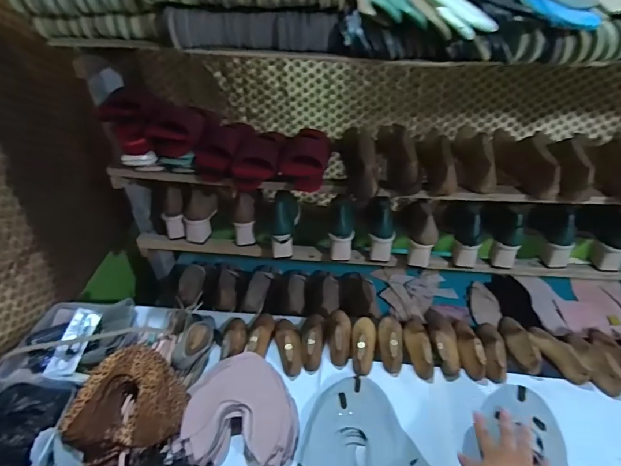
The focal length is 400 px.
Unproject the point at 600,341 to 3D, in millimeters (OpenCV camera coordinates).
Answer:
(601, 224, 820)

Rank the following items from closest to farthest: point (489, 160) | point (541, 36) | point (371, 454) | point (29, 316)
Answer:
point (541, 36)
point (371, 454)
point (489, 160)
point (29, 316)

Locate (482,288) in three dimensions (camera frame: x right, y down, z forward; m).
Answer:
(0.507, 0.165, 1.169)

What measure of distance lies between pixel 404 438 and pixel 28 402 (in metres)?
0.646

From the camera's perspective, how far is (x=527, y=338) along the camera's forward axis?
80.9cm

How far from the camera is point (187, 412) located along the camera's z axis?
26.54 inches

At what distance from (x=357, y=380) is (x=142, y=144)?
0.625 meters

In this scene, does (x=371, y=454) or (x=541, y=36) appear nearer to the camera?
(x=541, y=36)

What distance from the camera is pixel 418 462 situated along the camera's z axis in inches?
25.98

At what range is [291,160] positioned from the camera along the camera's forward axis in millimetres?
737

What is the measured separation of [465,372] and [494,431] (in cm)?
18.0

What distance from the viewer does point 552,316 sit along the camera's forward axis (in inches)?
43.17

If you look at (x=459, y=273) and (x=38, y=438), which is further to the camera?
(x=459, y=273)

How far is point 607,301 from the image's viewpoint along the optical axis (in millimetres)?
1130

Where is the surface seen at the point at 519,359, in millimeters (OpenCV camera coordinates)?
(426, 257, 806)

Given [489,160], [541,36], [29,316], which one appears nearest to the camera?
[541,36]

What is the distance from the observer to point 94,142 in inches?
40.40

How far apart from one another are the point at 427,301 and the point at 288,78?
731mm

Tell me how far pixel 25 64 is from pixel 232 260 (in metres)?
0.731

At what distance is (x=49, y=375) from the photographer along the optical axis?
0.735 m

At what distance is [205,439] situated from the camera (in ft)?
2.155

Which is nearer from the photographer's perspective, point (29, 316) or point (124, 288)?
point (29, 316)

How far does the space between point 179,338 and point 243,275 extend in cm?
31.5
